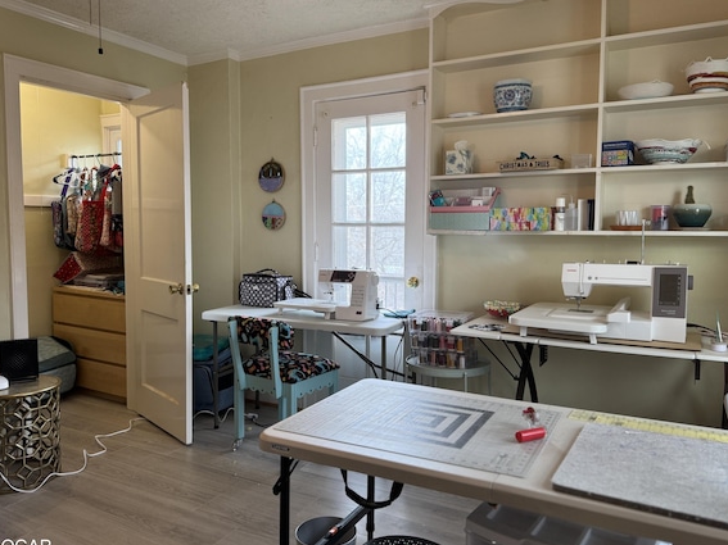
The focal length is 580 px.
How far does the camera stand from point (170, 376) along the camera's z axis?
337 cm

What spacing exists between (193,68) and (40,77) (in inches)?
45.2

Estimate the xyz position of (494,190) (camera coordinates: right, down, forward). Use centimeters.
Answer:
(70, -44, 311)

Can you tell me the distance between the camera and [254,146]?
398cm

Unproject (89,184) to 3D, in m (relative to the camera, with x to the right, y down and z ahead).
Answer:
(-2.05, -0.66, 4.29)

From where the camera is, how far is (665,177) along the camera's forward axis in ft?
9.20

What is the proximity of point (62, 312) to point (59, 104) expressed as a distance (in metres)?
1.61

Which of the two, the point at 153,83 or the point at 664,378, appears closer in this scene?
the point at 664,378

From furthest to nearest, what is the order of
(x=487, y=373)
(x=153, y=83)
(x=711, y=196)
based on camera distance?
(x=153, y=83) → (x=487, y=373) → (x=711, y=196)

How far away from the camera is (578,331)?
2444 millimetres

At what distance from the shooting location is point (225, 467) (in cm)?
299

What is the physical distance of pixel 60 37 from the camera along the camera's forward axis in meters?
3.31

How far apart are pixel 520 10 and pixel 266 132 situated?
5.83 feet

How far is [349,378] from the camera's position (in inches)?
147

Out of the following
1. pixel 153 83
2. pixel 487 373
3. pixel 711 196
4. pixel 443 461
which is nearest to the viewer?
pixel 443 461

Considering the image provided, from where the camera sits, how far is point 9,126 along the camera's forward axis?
3.06m

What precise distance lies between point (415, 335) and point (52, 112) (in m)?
3.36

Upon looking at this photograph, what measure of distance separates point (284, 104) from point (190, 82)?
2.67 feet

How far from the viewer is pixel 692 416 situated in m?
2.83

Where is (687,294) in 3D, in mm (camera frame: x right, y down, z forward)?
(1423, 96, 2576)

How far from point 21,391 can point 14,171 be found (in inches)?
47.0

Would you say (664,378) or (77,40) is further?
(77,40)
